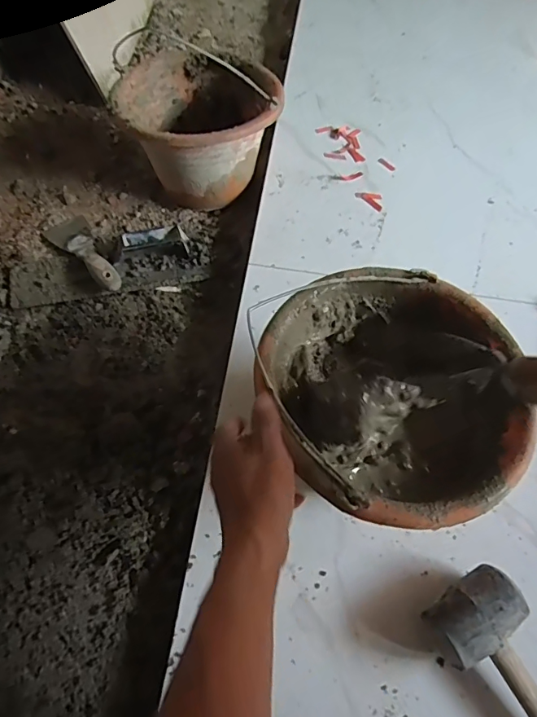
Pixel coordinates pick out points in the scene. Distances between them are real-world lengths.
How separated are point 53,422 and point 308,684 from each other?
0.433 m

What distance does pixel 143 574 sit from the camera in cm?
51.0

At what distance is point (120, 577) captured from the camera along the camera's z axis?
0.512m

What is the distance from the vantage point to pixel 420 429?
0.460m

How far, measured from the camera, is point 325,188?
0.782 metres

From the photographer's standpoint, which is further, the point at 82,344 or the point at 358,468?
the point at 82,344

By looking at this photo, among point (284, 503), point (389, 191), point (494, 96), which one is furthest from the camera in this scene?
point (494, 96)

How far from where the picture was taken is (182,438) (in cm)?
59.2

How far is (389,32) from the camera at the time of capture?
41.19 inches

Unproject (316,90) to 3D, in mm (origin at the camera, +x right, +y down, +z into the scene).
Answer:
(96, -531, 919)

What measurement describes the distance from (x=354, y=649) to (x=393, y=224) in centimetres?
59.1

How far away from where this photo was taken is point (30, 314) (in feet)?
2.265

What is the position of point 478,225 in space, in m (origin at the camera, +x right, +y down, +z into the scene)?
(0.341, -0.217, 0.754)

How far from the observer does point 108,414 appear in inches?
24.38

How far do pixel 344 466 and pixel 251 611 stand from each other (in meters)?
0.193

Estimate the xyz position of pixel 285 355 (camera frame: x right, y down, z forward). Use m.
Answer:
(0.017, -0.003, 0.467)

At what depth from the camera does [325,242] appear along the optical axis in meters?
0.721

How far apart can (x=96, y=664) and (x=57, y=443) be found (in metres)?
0.256

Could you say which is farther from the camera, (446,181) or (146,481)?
(446,181)

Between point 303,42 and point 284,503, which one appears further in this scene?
point 303,42

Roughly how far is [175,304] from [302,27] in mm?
783

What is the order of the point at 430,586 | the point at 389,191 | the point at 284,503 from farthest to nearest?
1. the point at 389,191
2. the point at 430,586
3. the point at 284,503

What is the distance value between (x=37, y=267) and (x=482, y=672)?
77.3 cm
